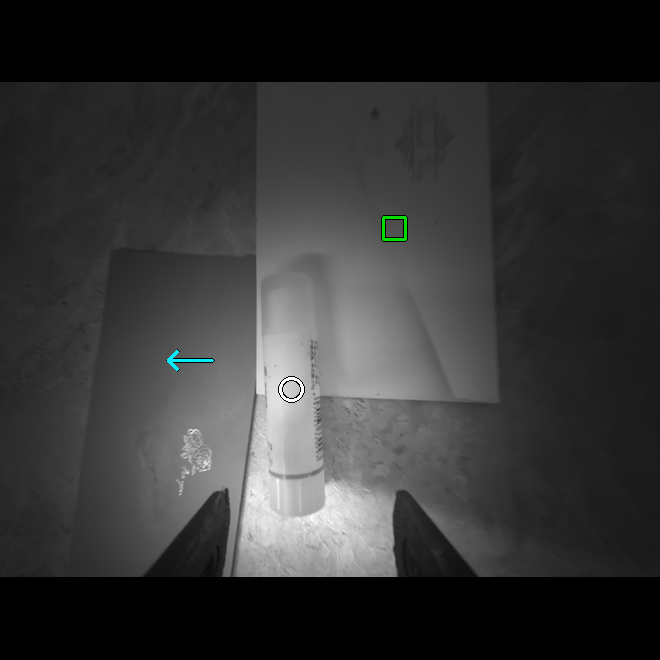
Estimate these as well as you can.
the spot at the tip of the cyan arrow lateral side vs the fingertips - left
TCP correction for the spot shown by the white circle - left: 4 millimetres / up: 16 millimetres
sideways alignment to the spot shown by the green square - right: 44 millimetres
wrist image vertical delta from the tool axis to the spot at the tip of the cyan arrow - up: 7 millimetres
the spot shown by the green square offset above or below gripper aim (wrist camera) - up: 75 millimetres
